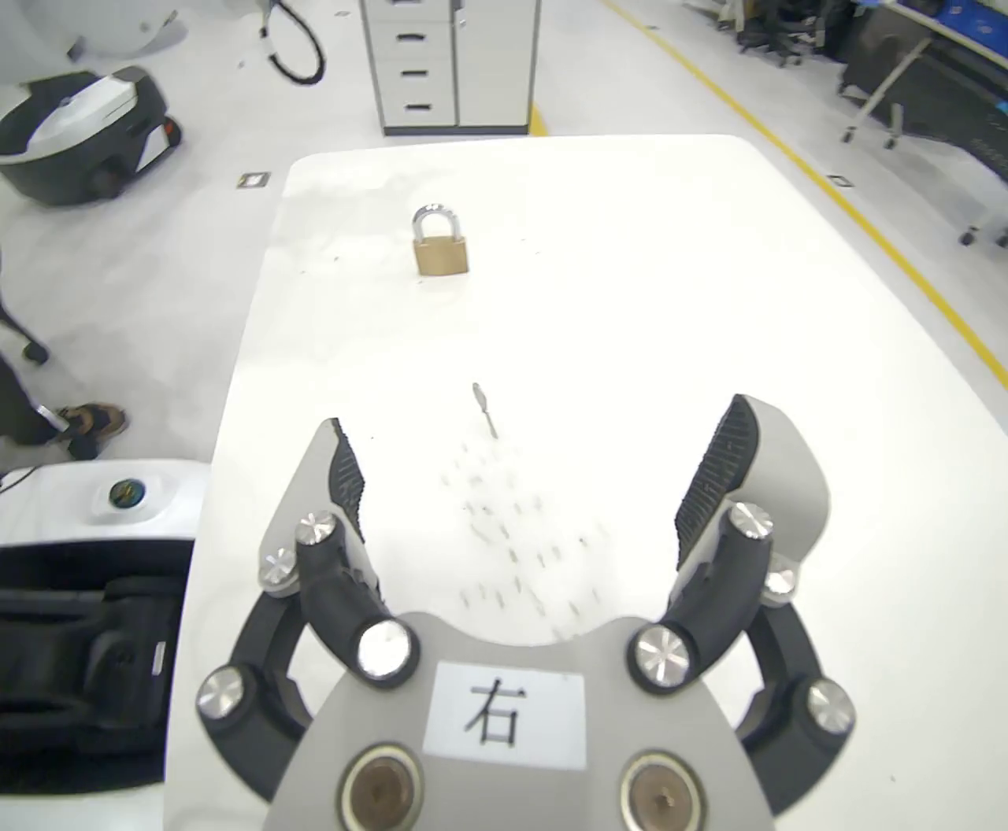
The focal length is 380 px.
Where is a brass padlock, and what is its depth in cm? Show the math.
Position in the image: (439, 255)
Endpoints: (414, 242), (462, 237)
Span in pixels = √((462 - 414)² + (242 - 237)²) = 48 px
Actual span ≈ 4.1 cm
Depth = focal length × actual span / span in pixels = 380 × 4.1 / 48 = 32.5 cm
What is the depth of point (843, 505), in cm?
22.5
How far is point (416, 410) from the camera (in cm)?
25.9
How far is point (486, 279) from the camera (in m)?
0.333
